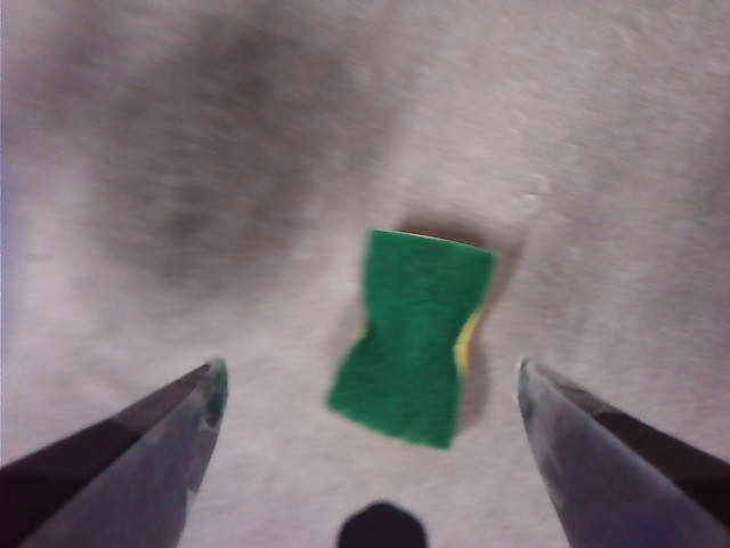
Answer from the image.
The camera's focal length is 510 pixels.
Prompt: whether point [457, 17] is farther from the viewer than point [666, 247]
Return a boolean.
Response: true

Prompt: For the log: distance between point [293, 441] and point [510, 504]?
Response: A straight line from point [293, 441] to point [510, 504] would be 12.1 cm long.

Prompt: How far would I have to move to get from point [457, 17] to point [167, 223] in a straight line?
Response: The vector from point [457, 17] to point [167, 223] has a length of 21.6 cm.

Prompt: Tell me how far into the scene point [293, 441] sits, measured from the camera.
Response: The camera is separated from point [293, 441] by 29.4 cm.

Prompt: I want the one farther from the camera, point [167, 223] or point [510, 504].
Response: Comparing how far point [167, 223] and point [510, 504] are from the camera, the farther is point [167, 223].

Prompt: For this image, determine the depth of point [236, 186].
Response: The estimated depth of point [236, 186] from the camera is 31.8 cm.

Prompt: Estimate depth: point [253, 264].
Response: Point [253, 264] sits 31.0 cm from the camera.

